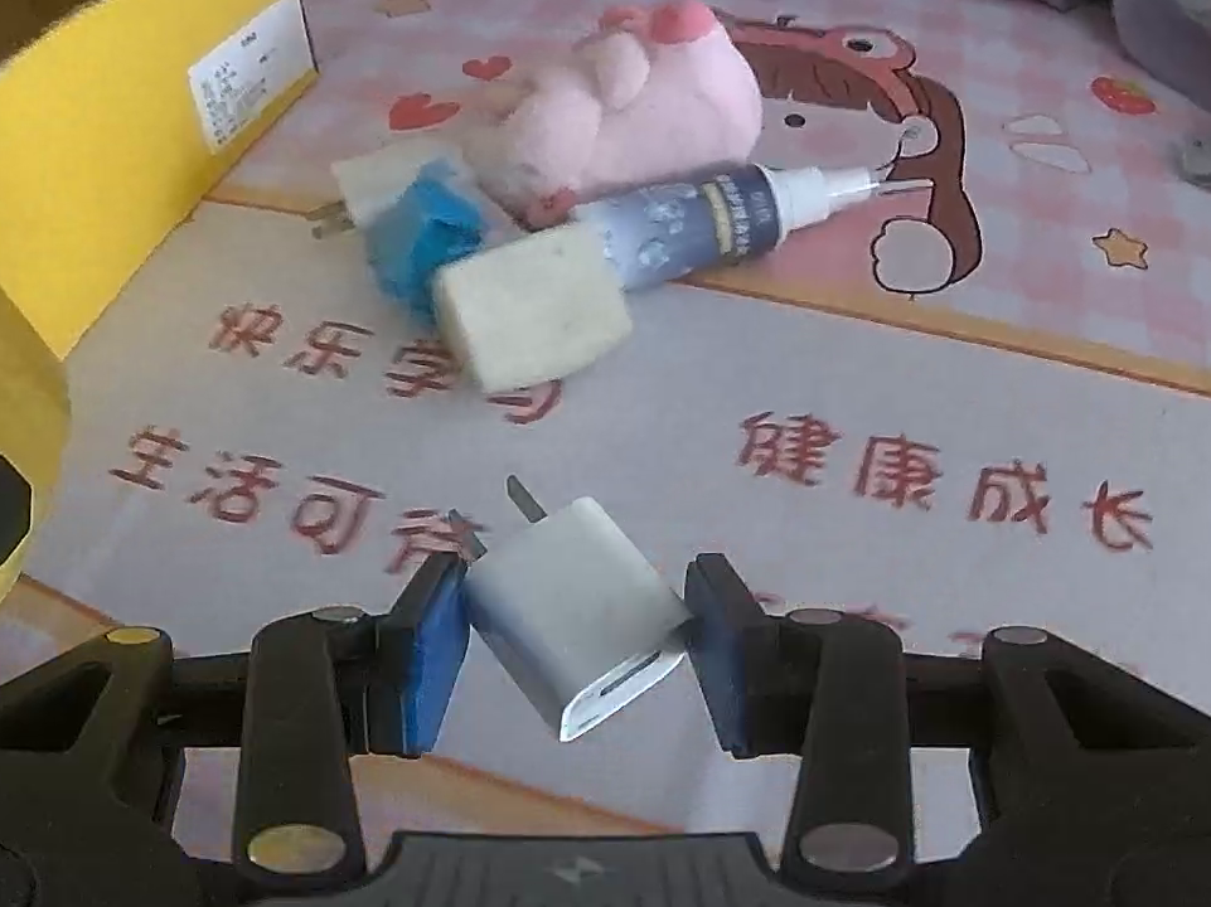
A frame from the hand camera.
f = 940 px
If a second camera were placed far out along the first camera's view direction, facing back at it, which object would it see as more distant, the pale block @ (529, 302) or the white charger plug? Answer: The white charger plug.
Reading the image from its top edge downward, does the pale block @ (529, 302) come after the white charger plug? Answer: No.
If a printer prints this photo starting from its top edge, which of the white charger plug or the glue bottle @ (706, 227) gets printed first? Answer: The glue bottle.
